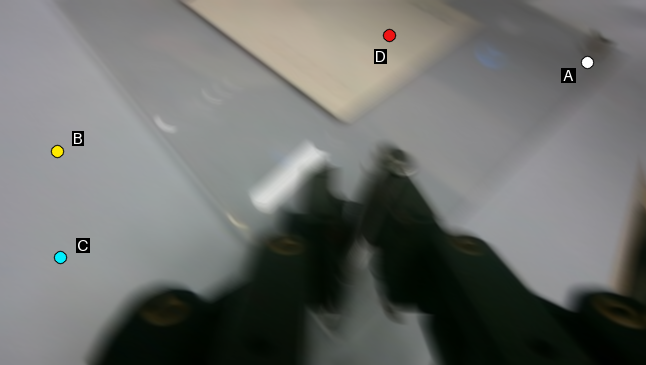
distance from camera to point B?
The range from the camera to point B is 0.133 metres.
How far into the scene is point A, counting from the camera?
The distance from the camera to point A is 0.211 metres.
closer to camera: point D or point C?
Of point D and point C, the one in front from the camera's view is point C.
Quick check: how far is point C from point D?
Measured point to point, point C and point D are 0.199 metres apart.
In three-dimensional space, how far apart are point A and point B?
Between point A and point B, the distance is 0.296 metres.
